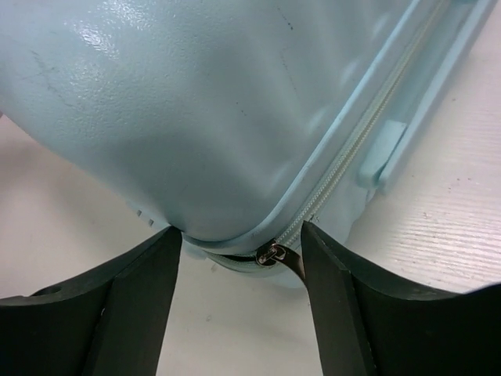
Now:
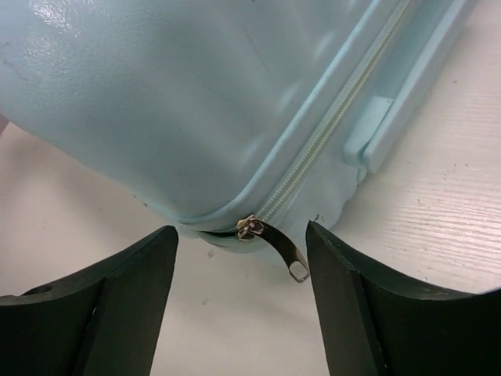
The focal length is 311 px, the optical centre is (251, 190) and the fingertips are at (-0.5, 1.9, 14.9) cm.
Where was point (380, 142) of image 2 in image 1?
[396, 165]
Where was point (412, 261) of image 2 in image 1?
[422, 273]
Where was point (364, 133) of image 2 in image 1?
[380, 156]
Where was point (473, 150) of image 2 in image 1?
[475, 165]
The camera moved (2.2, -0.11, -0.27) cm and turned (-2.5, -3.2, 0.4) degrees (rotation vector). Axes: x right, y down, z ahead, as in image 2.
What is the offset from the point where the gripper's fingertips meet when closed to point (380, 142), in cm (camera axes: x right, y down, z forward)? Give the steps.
Match in image 1: (396, 165)
Lens distortion: small
Without the rotation = (396, 165) rotated by (2.5, 3.2, -0.4) degrees = (418, 149)
Parallax in x = 418 - 380 = 38 px
Pixels from centre = 418 - 251 = 167 px
Depth = (focal length * move right - pixels from centre * move ahead) / parallax = (311 * 2.2 - 167 * (-0.27)) / 38 = (684.2 - (-45.09)) / 38 = 729.29 / 38 = 19.2 cm
Right of the camera = (x - centre x) * depth / focal length = (380 - 251) * 19.2 / 311 = 8.0 cm
Down from the camera = (y - centre y) * depth / focal length = (142 - 190) * 19.2 / 311 = -3.0 cm
From the fingertips = (right, down, depth) - fingertips = (8.0, -3.0, 19.2) - (-0.5, 1.9, 14.9) = (8.5, -4.9, 4.3) cm
Would closing now pinch that exact spot? no
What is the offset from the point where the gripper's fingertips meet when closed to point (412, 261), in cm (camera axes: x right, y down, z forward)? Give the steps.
Match in image 1: (422, 273)
Lens distortion: small
Without the rotation = (422, 273) rotated by (2.5, 3.2, -0.4) degrees = (444, 260)
Parallax in x = 444 - 412 = 32 px
Pixels from centre = 444 - 251 = 193 px
Depth = (focal length * move right - pixels from centre * move ahead) / parallax = (311 * 2.2 - 193 * (-0.27)) / 32 = (684.2 - (-52.11)) / 32 = 736.31 / 32 = 23.0 cm
Right of the camera ≈ 12.1 cm
Down from the camera ≈ 5.3 cm
From the fingertips = (right, down, depth) - fingertips = (12.1, 5.3, 23.0) - (-0.5, 1.9, 14.9) = (12.6, 3.4, 8.1) cm
Would closing now pinch that exact spot? no
